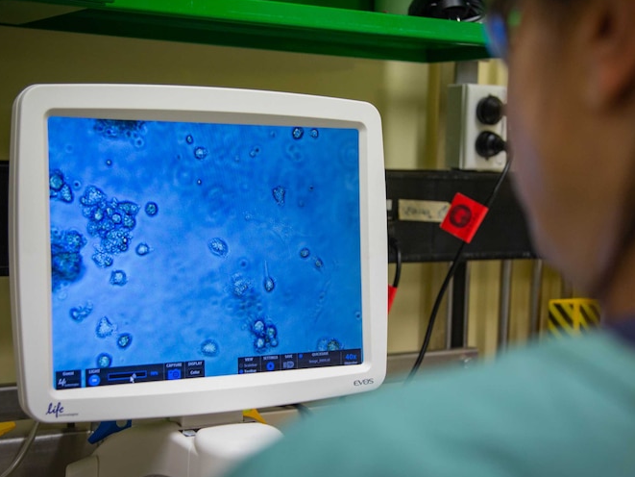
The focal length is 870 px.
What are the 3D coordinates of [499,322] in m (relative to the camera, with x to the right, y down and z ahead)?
(0.35, 0.16, 1.67)

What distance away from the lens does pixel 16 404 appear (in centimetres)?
122

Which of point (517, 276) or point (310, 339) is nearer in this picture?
point (310, 339)

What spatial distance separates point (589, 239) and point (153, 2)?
2.25ft

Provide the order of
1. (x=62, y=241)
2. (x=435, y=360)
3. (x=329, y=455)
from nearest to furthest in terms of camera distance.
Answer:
(x=329, y=455) → (x=62, y=241) → (x=435, y=360)

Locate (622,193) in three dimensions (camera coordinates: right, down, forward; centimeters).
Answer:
(16, -2, 44)

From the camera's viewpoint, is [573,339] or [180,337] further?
[180,337]

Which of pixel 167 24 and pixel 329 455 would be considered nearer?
pixel 329 455

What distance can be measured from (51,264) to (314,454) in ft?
1.94

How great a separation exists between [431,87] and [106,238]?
2.78 feet

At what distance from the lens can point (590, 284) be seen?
0.49 m

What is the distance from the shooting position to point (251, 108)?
0.96m

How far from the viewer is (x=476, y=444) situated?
333 mm

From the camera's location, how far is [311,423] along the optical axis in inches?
14.6

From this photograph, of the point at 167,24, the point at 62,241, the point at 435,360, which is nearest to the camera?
the point at 62,241

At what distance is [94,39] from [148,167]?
46 cm

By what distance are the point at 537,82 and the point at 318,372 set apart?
1.98 ft

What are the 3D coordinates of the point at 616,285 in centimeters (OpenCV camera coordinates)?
(16, 2, 46)

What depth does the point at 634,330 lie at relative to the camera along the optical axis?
14.0 inches

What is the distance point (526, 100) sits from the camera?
50 cm

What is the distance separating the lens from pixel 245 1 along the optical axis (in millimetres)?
1069

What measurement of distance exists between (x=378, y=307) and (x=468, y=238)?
45cm

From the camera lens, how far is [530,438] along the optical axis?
33cm
